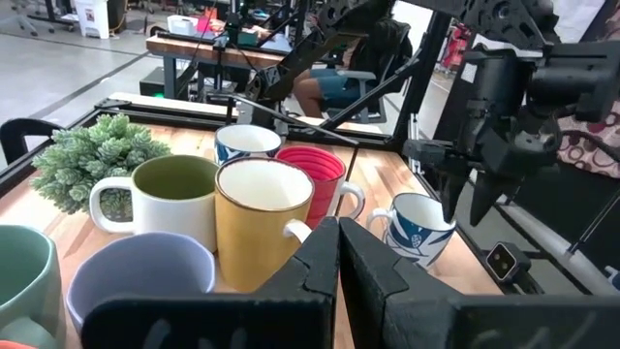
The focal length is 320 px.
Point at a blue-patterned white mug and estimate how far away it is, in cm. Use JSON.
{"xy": [418, 233], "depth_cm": 38.8}
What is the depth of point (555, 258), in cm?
199.8
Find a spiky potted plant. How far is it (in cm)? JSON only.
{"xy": [98, 151], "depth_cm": 37.2}
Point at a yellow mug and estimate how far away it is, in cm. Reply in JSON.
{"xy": [263, 187], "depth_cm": 31.7}
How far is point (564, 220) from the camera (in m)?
2.037
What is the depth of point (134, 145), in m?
0.395
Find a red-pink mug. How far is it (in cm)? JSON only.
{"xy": [324, 166], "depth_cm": 39.7}
